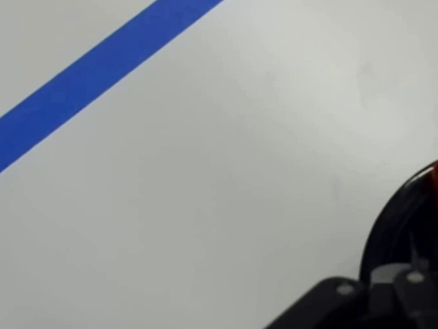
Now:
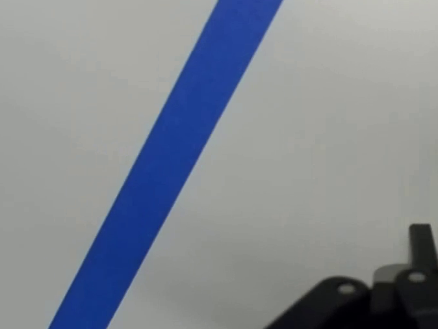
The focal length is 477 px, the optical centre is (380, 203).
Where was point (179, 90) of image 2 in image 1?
[15, 115]
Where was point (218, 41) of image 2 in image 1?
[62, 91]
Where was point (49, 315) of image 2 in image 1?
out of view
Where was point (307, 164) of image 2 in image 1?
[96, 199]
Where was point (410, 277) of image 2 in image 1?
on the gripper
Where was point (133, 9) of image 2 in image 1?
[5, 49]
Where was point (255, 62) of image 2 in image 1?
[85, 114]
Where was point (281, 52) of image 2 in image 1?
[108, 113]
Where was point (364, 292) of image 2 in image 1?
on the gripper
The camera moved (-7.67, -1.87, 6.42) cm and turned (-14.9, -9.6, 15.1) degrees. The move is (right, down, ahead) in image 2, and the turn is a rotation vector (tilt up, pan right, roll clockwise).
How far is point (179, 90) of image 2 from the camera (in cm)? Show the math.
Same point in image 1: (15, 115)
Lens distortion: small
With the camera's turn undone = (15, 115) rotated by (14.9, 9.6, -15.1) degrees = (87, 83)
Parallax in x = 87 − 179 = -92 px
Pixels from centre = 87 − 380 = -293 px
Depth = (focal length × move right − pixels from centre × move ahead) ÷ parallax = (477 × (-7.67) − (-293) × 6.42) ÷ (-92) = (-3658.59 − (-1881.06)) ÷ (-92) = -1777.53 ÷ (-92) = 19.3 cm
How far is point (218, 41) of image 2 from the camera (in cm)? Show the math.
Same point in image 1: (62, 91)
Lens distortion: small
With the camera's turn undone = (62, 91) rotated by (14.9, 9.6, -15.1) degrees = (116, 47)
Parallax in x = 116 − 218 = -102 px
Pixels from centre = 116 − 380 = -264 px
Depth = (focal length × move right − pixels from centre × move ahead) ÷ parallax = (477 × (-7.67) − (-264) × 6.42) ÷ (-102) = (-3658.59 − (-1694.88)) ÷ (-102) = -1963.71 ÷ (-102) = 19.3 cm
